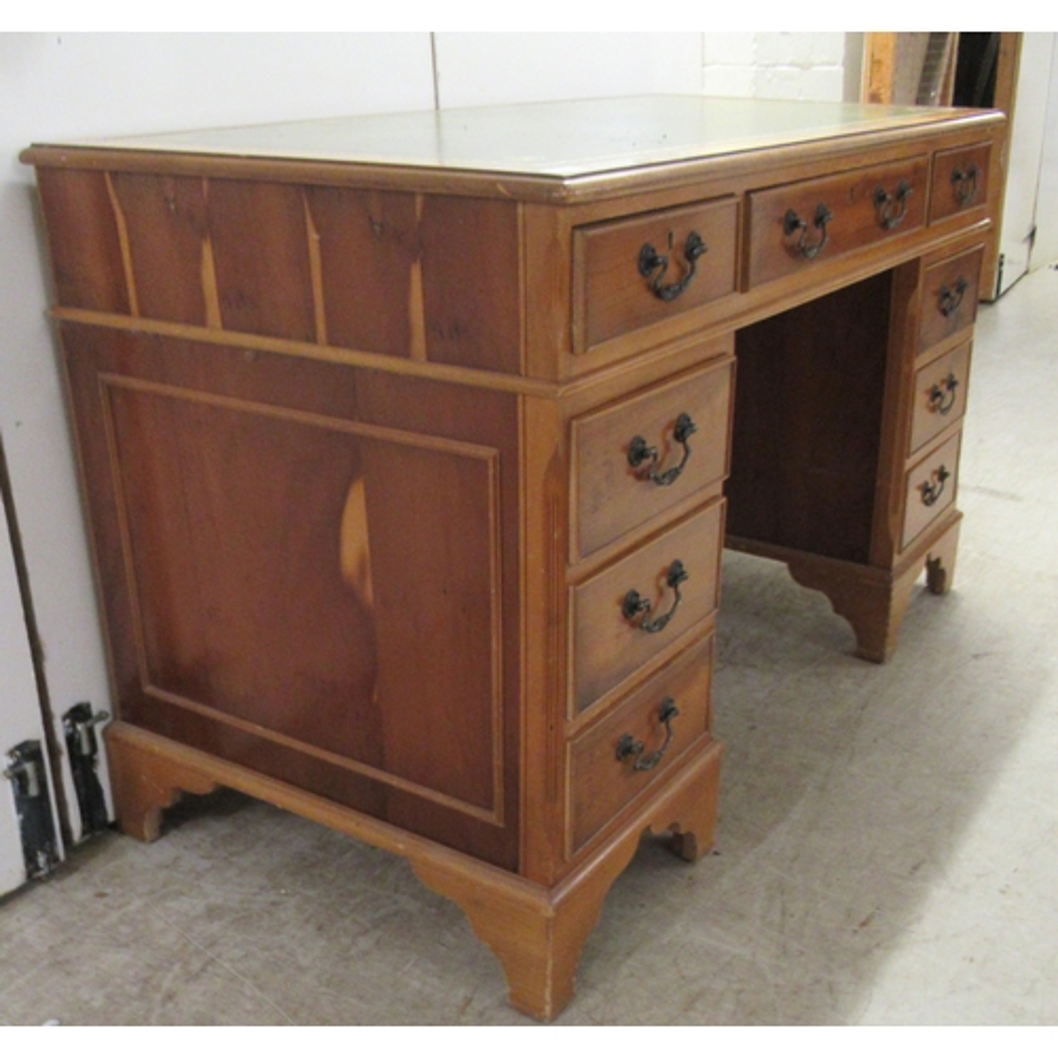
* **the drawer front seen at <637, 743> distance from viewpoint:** 1.90 m.
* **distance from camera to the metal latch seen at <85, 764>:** 2.11 m.
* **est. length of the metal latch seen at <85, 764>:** 0.15 m.
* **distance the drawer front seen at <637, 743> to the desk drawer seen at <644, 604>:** 0.16 m.
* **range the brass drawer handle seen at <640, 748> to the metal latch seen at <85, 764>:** 0.65 m.
